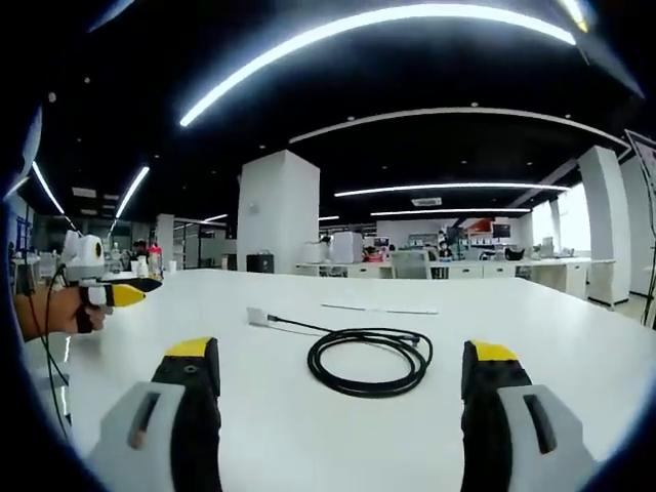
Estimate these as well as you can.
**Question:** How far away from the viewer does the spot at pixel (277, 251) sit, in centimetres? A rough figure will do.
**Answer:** Looks like 318 cm.

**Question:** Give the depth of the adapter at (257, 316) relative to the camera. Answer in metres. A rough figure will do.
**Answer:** Looks like 0.38 m.

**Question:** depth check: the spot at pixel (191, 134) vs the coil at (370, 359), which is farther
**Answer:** The spot at pixel (191, 134) is deeper.

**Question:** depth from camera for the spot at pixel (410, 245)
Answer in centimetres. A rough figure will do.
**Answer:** That's 564 cm.

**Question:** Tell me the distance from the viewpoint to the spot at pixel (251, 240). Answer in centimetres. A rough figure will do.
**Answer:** I'd estimate 342 cm.

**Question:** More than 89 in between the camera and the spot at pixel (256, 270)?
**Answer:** yes

